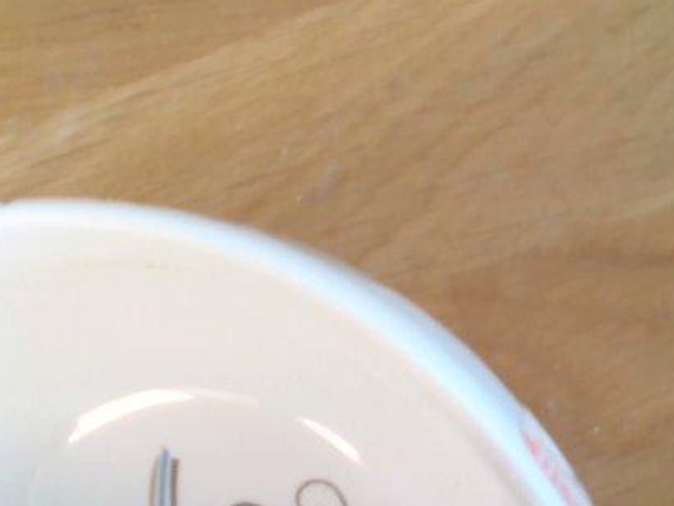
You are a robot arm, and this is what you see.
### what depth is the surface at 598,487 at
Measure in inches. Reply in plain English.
In camera coordinates, the surface at 598,487 has a depth of 6.4 in.

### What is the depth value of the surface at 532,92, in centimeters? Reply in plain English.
Seen from the camera, the surface at 532,92 lies at a depth of 16.1 cm.

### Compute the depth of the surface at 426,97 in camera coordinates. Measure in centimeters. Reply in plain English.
The surface at 426,97 has a depth from the camera of 16.5 cm.

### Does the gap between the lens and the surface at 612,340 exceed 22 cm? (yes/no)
no

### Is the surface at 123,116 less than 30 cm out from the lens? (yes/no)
yes

